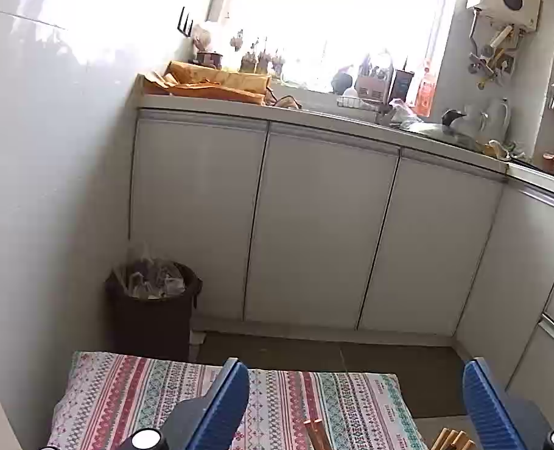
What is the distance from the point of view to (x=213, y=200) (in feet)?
3.604

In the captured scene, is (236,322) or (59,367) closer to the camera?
(59,367)

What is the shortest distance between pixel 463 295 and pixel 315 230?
1.979 ft

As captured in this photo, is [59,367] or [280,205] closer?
[59,367]

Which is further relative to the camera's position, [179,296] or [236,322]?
[236,322]

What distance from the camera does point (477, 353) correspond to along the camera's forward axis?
3.593ft

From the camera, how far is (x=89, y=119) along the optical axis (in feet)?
2.361

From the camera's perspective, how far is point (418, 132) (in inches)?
47.35

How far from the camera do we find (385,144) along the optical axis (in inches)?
41.68

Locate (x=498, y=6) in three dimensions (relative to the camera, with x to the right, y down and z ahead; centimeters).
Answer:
(88.8, -101.1, 123.8)

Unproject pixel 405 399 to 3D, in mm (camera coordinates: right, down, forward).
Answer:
(386, 541, 1026)

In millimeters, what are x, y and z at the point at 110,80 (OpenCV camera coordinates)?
(-403, -341, 775)

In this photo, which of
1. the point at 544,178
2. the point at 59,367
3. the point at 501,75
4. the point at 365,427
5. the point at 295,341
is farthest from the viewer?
the point at 501,75

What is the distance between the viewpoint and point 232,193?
3.587ft

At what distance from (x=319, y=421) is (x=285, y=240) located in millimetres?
834

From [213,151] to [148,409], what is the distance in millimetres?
729

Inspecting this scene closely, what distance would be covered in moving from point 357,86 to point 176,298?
3.718 ft

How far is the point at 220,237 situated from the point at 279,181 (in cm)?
24.4

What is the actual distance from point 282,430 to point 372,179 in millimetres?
784

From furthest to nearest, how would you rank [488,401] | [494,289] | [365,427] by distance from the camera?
[494,289] > [365,427] > [488,401]

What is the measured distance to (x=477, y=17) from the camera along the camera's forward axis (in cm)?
134.8

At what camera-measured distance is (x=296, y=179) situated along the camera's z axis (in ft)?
3.568

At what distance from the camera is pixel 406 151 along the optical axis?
1066mm
